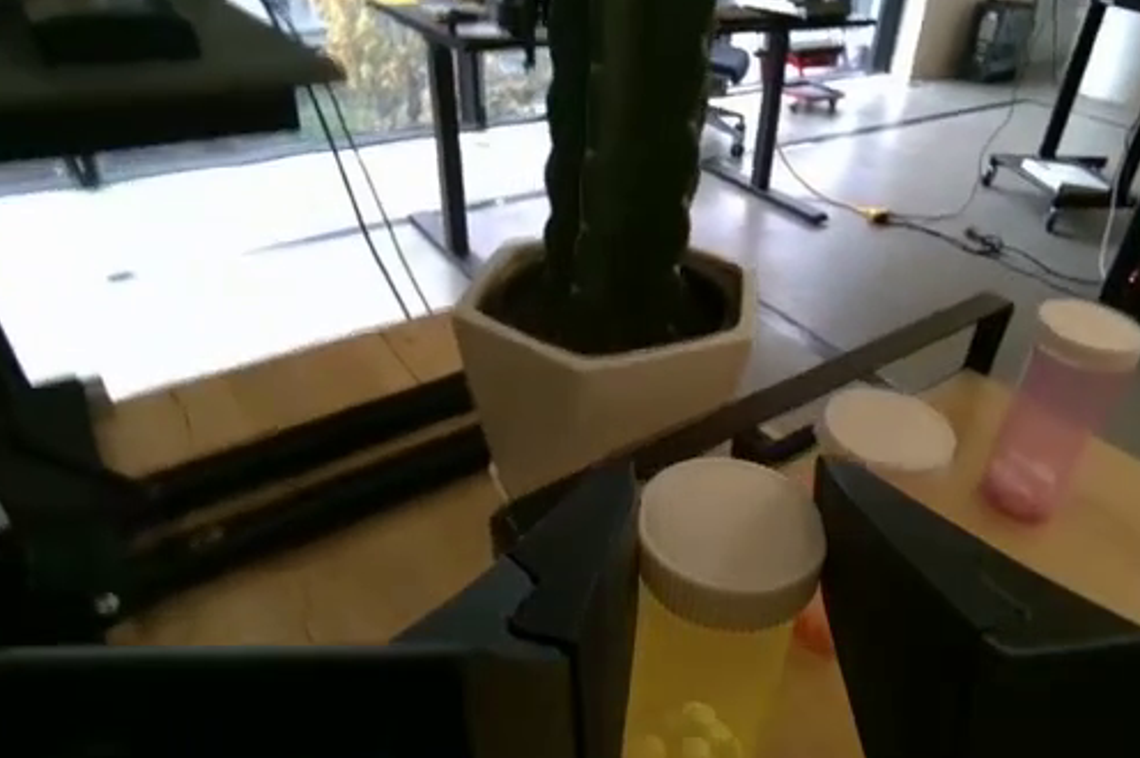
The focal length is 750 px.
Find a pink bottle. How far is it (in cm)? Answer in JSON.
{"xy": [1092, 338], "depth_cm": 18.8}
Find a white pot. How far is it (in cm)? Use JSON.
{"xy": [571, 405], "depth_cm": 29.5}
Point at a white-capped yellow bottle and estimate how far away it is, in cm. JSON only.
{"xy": [729, 517], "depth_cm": 9.6}
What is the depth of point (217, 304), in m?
2.243
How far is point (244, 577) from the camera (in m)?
0.360
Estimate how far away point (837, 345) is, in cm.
223.2
